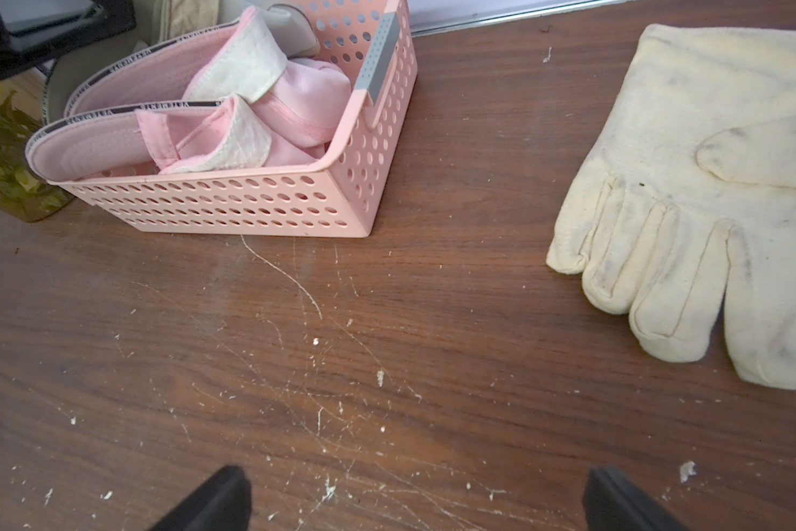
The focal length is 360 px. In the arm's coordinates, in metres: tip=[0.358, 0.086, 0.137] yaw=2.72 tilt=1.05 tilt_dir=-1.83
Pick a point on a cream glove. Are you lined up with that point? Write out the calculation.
Cream glove: at (705, 177)
Going straight down, the gripper lands at: (463, 505)
Error right in the image ≈ 0.169 m
Error up in the image ≈ 0.168 m
Image right, in the arm's axes = (cos(yaw), sin(yaw)) = (cos(2.72), sin(2.72)) = (-0.912, 0.409)
Image up, in the arm's axes = (-sin(yaw), cos(yaw)) = (-0.409, -0.912)
Move = error right · image right + error up · image up = 0.169 · (-0.912, 0.409) + 0.168 · (-0.409, -0.912) = (-0.223, -0.084) m
New position = tip + move = (0.358, 0.086) + (-0.223, -0.084) = (0.135, 0.002) m
Distance to move = √((-0.223)² + (-0.084)²) = 0.238 m
Lined up (within 0.02 m)? 0.238 ≥ 0.02, so no
